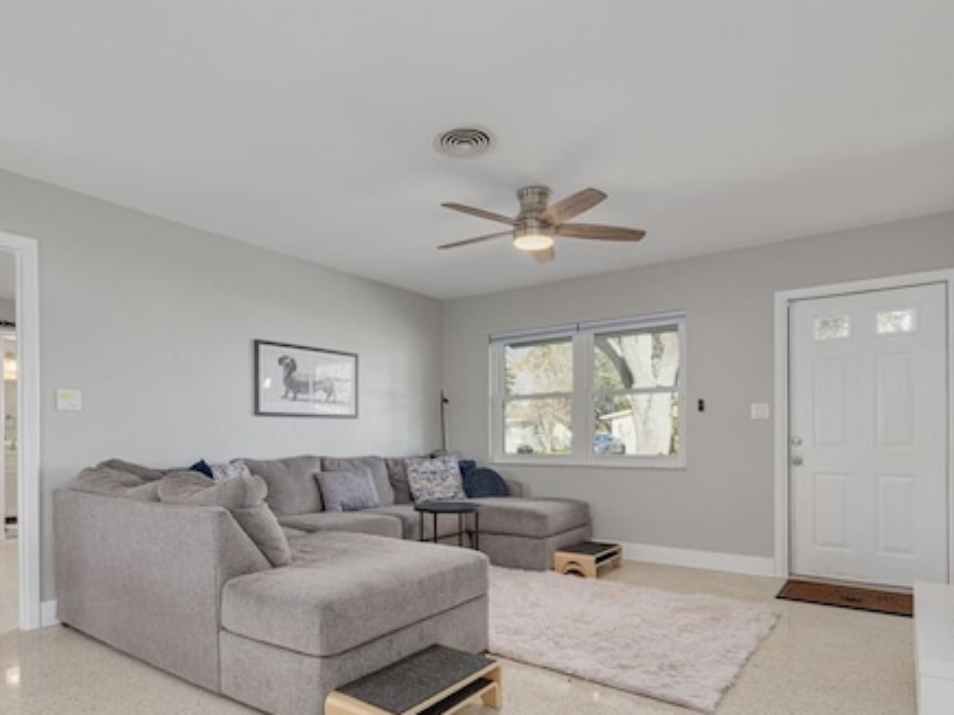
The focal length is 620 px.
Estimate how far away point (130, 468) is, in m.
3.490
